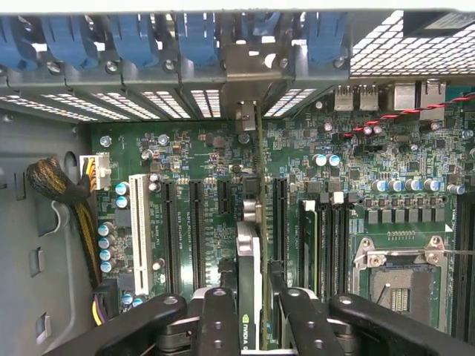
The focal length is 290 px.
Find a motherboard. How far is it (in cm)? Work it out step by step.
Position in the image: (358, 205)
Edge pixels: (97, 194), (456, 217)
Span in the image = sqrt((456 - 97)**2 + (217 - 194)**2) = 360 px
True span ~ 27.5 cm
Depth = focal length * true span / span in the image = 290 * 27.5 / 360 = 22.2 cm
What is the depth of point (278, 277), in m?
0.129
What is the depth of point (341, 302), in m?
0.099
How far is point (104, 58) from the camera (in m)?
0.101
